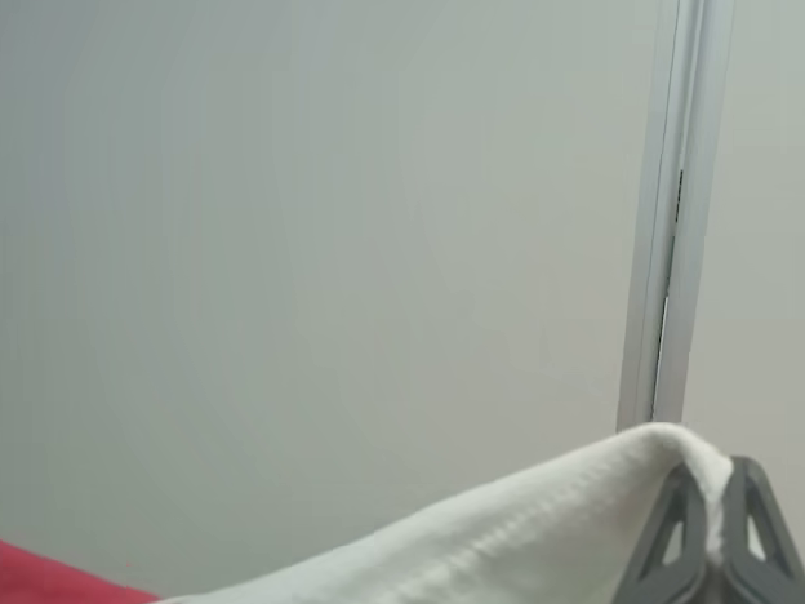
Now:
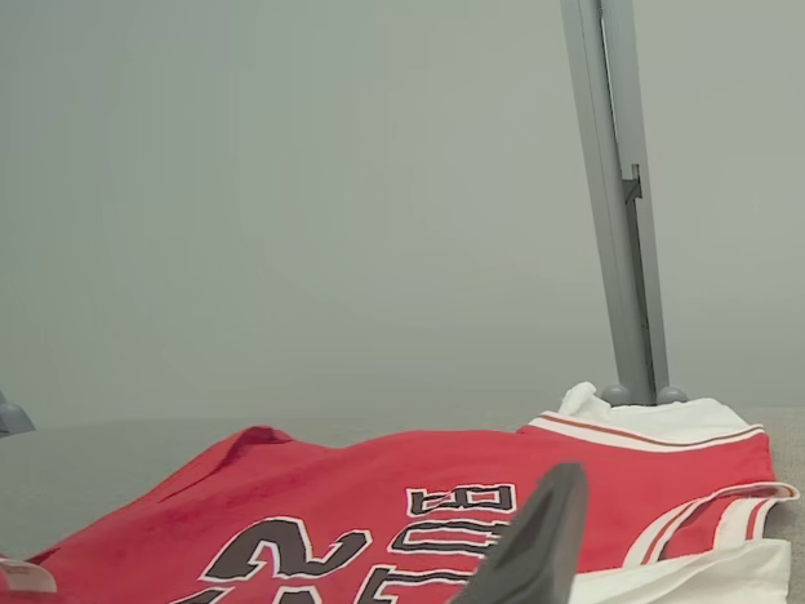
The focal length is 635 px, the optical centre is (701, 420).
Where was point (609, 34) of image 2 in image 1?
[653, 365]
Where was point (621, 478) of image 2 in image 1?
out of view
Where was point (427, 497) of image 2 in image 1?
out of view
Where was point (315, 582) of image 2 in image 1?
out of view
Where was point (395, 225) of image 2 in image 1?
[398, 477]
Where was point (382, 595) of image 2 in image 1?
out of view
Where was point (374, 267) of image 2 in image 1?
[363, 510]
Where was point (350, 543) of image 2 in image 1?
out of view
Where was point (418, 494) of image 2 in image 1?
out of view
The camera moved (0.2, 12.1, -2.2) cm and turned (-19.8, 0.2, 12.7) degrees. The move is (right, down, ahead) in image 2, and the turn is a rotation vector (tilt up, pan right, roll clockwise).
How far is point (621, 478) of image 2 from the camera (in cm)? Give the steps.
In image 1: out of view, so can't triangulate
Estimated depth: about 35.4 cm
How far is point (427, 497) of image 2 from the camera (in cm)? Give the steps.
In image 1: out of view, so can't triangulate
Estimated depth: about 35.0 cm
